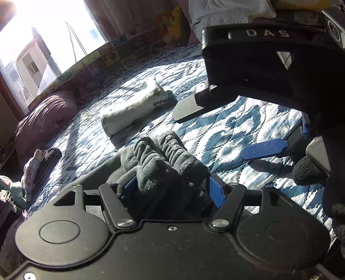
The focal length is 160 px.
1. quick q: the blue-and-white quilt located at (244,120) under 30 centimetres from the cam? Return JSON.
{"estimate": true}
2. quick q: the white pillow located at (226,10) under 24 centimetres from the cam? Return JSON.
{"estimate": false}
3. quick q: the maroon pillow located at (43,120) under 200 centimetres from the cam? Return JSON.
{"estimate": true}
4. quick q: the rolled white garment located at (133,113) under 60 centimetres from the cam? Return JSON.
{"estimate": true}
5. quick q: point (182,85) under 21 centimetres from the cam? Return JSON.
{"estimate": false}
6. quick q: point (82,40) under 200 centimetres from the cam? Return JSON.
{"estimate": true}
